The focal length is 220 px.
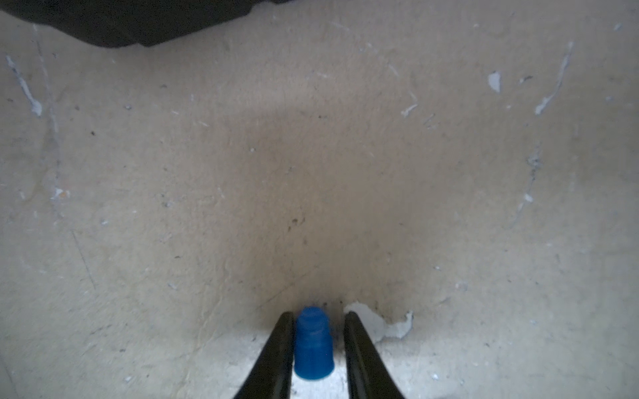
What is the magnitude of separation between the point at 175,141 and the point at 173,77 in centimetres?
2.4

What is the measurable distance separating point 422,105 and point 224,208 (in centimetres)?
9.3

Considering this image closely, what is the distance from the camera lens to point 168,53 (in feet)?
0.303

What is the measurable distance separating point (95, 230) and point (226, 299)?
6.3 centimetres

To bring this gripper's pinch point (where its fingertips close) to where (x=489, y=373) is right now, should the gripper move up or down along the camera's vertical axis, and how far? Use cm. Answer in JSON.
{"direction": "down", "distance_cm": 2.2}

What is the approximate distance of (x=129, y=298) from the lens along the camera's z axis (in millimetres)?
98

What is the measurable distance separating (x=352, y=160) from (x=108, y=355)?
134 mm

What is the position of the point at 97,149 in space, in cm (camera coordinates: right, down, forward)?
(-9.4, -2.0, 9.5)

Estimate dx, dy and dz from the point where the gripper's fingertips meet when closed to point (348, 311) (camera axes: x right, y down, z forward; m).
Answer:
(0.013, -0.005, 0.003)

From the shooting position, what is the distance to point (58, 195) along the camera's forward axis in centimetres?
9.6

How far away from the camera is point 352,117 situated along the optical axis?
94 mm

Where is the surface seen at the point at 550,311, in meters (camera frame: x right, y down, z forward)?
(0.102, 0.046, 0.098)

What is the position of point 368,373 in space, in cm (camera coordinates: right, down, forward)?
(1.4, 4.6, 6.3)

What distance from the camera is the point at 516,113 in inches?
3.68

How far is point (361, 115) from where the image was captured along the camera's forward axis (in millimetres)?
94

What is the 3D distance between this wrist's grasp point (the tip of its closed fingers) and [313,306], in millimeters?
8

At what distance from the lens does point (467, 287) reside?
0.319 feet

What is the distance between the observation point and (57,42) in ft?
0.303

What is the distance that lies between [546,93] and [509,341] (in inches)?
3.96

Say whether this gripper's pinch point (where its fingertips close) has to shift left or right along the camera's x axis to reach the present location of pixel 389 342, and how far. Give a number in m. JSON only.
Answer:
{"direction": "right", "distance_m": 0.031}

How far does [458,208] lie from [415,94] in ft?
0.160

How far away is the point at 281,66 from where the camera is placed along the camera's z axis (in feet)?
0.304
